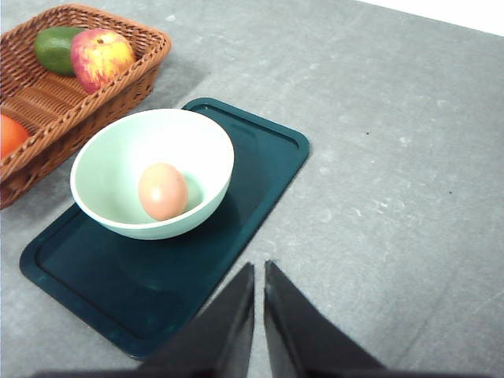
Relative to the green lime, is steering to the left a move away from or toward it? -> Toward.
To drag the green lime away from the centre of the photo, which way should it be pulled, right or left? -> Left.
